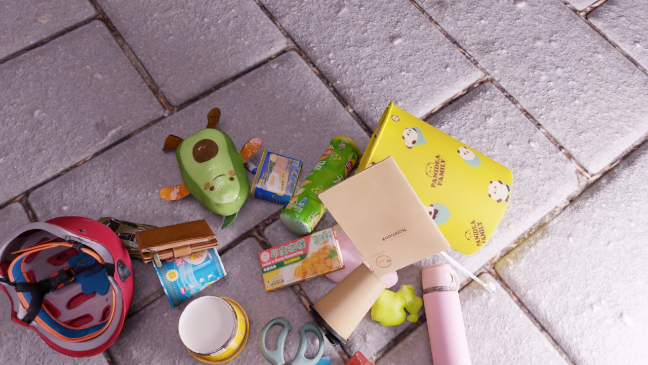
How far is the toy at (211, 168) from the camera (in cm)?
93.4
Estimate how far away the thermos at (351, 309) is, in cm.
83.3
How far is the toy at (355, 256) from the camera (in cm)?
89.6
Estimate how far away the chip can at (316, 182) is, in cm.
92.6
